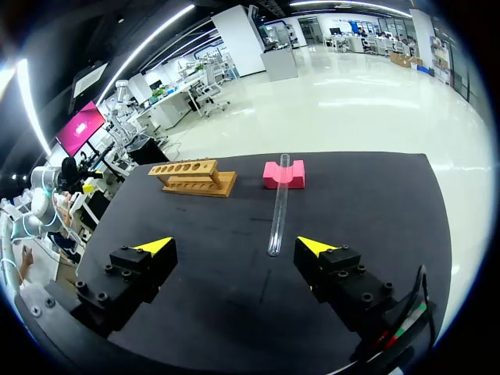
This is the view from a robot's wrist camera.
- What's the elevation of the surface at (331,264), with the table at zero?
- Around 18.0 centimeters
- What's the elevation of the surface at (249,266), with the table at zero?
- Around 0.0 centimeters
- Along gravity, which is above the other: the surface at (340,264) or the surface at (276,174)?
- The surface at (340,264)
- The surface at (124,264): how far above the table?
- Around 21.8 centimeters
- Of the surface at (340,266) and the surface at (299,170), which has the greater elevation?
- The surface at (340,266)
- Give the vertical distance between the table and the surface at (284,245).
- Around 0.0 centimeters
